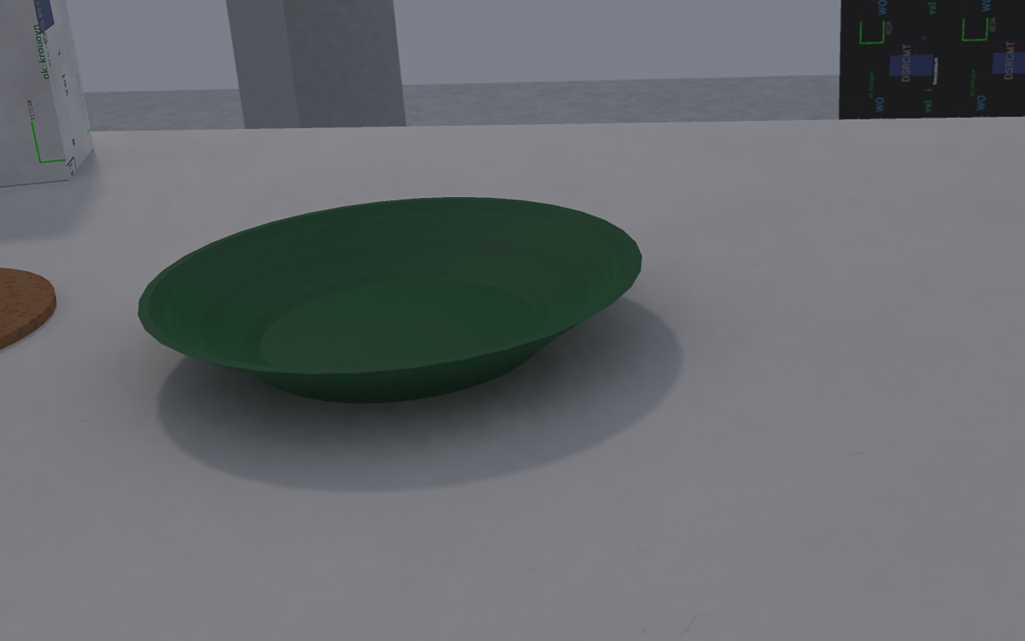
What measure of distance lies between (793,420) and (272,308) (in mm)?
180

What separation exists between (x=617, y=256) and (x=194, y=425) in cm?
13.9

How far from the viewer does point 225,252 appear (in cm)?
45.4

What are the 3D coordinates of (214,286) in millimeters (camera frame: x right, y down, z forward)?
(-98, -11, 438)

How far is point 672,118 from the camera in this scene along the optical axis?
4.291m

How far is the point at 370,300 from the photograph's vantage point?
449 mm

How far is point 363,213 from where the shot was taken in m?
0.483

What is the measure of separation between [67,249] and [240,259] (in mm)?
123

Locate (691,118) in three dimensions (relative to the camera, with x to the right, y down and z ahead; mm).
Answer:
(572, -647, 4282)

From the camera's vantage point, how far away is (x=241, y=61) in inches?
75.29

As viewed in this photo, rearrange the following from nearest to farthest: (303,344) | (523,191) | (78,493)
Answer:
(78,493) < (303,344) < (523,191)

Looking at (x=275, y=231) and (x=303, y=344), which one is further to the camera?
(x=275, y=231)

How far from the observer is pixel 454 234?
0.475m

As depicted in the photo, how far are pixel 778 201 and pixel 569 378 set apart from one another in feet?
0.589

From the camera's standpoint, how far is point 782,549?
0.296 meters

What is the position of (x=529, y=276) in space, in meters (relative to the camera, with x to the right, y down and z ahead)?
(0.006, -0.015, 0.448)

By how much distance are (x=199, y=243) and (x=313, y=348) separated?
0.469 ft

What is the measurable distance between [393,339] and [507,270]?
58 millimetres

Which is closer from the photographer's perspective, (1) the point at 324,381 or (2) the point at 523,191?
(1) the point at 324,381

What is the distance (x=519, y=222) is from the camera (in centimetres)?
46.9

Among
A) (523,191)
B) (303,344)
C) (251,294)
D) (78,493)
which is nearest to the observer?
(78,493)

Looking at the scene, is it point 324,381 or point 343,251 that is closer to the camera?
point 324,381

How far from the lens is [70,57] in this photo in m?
0.670
